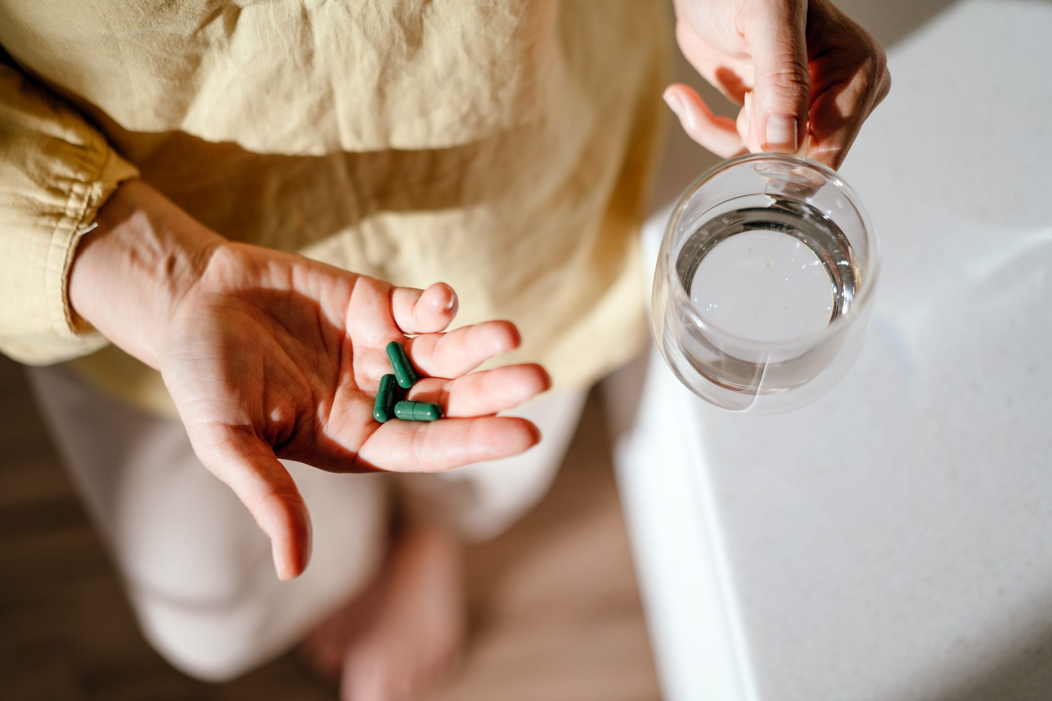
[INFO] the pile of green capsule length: 0.03 m
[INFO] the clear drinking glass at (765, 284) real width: 0.09 m
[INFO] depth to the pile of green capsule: 0.43 m
